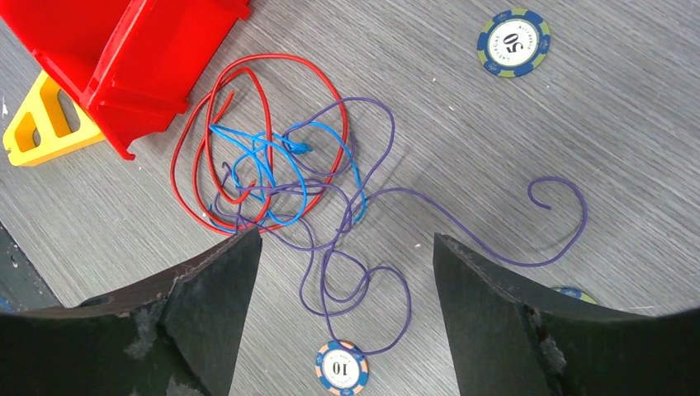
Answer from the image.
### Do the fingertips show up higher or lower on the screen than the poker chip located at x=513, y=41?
In the image, the fingertips appear lower than the poker chip located at x=513, y=41.

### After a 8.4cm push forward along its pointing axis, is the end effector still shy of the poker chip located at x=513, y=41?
yes

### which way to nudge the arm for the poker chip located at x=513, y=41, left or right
Right, that's it.

